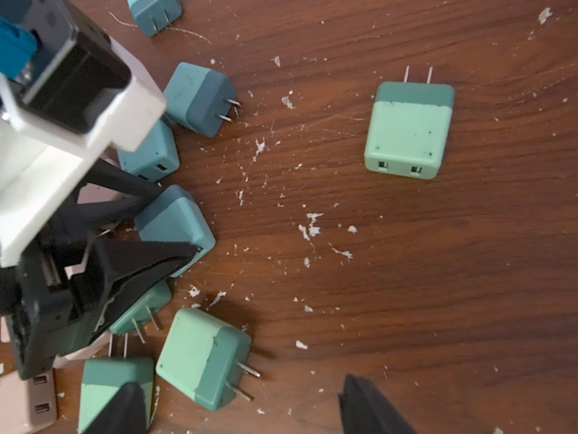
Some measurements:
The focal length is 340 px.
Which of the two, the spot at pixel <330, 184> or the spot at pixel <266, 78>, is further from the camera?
the spot at pixel <266, 78>

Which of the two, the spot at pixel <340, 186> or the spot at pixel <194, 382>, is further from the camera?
the spot at pixel <340, 186>

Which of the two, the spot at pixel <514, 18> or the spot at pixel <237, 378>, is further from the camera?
the spot at pixel <514, 18>

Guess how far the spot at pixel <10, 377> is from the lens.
approximately 226 mm

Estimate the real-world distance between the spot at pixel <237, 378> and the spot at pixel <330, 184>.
approximately 132 mm

